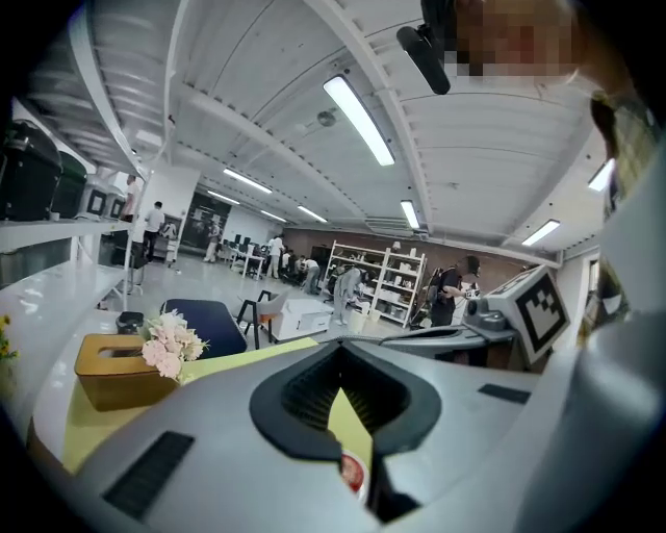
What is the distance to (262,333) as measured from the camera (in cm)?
187.7

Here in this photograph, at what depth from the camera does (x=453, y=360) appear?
10.6 cm

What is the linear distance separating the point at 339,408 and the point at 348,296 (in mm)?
2636

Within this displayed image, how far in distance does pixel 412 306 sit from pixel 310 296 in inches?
110.49

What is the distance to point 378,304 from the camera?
14.237 feet

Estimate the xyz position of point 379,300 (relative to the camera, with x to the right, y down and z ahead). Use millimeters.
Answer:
(1238, 988, 4366)

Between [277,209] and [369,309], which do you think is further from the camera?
[277,209]

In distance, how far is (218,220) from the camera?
189.07 inches

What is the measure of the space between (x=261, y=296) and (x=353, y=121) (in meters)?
2.119

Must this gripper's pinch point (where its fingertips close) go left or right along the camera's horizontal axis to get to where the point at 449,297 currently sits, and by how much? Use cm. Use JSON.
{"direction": "right", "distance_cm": 123.0}

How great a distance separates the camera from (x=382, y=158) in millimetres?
1653

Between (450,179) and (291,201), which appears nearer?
(450,179)

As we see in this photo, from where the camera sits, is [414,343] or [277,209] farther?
[277,209]

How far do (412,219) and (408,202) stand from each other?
2.276 feet

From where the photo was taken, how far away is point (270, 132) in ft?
6.545

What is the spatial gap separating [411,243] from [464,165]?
2.950 m

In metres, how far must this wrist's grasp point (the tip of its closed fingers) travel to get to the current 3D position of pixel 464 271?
1.868

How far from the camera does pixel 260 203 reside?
17.619 feet

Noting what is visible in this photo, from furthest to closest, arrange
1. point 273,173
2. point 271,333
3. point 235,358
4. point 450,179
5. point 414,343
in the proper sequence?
point 273,173, point 450,179, point 271,333, point 235,358, point 414,343

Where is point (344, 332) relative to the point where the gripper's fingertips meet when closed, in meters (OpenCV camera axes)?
(0.154, 1.166, 2.629)

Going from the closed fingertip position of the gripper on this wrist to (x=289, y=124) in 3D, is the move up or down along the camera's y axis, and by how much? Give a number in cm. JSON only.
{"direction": "up", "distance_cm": 212.0}

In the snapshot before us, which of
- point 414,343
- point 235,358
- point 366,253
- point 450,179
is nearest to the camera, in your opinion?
point 414,343

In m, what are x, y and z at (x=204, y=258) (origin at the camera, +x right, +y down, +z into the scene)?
(-4.674, -0.258, 4.640)

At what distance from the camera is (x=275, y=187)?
13.759 ft

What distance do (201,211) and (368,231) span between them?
19.251 feet

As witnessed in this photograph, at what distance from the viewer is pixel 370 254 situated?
15.808ft

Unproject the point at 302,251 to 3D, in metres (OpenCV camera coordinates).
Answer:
(-1.298, -0.559, 5.946)
